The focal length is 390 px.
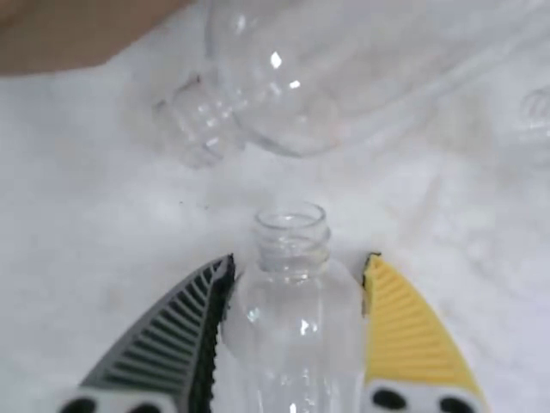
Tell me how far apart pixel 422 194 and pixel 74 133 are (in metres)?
0.106

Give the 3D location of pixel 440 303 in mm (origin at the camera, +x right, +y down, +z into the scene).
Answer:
(55, 32, 130)

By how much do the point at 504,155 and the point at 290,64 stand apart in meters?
0.066

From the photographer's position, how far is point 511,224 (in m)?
0.118

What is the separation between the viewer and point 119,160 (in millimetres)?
120

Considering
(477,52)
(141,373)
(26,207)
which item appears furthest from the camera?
(26,207)

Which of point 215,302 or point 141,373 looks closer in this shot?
point 141,373

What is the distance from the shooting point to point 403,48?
102 millimetres

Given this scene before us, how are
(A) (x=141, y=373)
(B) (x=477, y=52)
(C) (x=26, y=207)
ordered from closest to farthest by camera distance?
1. (A) (x=141, y=373)
2. (B) (x=477, y=52)
3. (C) (x=26, y=207)

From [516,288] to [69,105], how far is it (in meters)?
0.150

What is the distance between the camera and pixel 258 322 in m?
0.113

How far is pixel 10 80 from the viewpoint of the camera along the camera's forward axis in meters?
0.114

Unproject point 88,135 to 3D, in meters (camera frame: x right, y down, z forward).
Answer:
(-0.057, -0.022, 0.118)

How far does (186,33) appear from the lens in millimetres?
105

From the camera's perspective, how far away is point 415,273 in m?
0.126

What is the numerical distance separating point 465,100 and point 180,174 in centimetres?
8.4

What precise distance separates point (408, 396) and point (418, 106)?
0.073m

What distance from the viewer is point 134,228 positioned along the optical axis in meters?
0.127

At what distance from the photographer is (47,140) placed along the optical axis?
0.390ft

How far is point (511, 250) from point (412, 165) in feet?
0.140

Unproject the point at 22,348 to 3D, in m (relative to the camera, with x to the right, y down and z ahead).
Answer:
(-0.097, 0.054, 0.149)

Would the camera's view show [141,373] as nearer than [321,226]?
Yes

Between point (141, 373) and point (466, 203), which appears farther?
point (466, 203)
